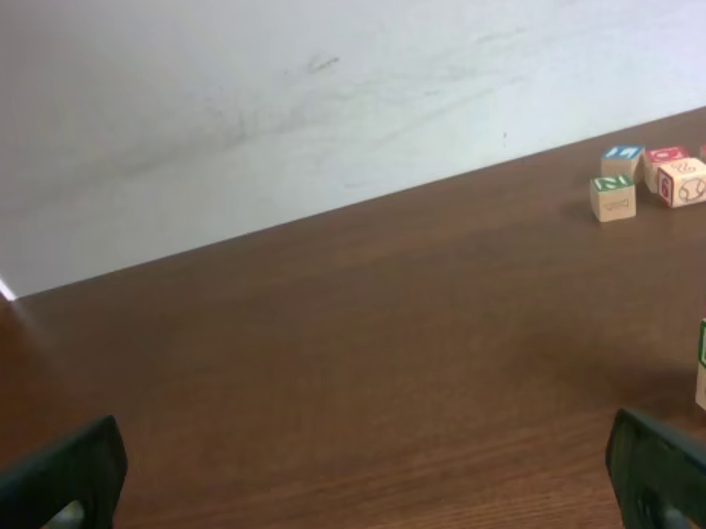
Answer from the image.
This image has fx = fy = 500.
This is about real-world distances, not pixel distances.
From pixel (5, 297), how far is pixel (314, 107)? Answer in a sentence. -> A string stretched from pixel (5, 297) to pixel (314, 107) would measure 51.8 centimetres.
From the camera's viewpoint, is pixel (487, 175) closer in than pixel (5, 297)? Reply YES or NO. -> YES.
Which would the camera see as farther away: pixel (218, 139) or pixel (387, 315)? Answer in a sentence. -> Of pixel (218, 139) and pixel (387, 315), the more distant from the viewpoint is pixel (218, 139).
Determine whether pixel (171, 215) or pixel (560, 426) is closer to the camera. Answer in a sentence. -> Checking pixel (171, 215) against pixel (560, 426), the one with less depth is pixel (560, 426).
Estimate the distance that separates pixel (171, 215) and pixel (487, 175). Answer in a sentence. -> As the crow flies, pixel (171, 215) to pixel (487, 175) is 40.3 centimetres.
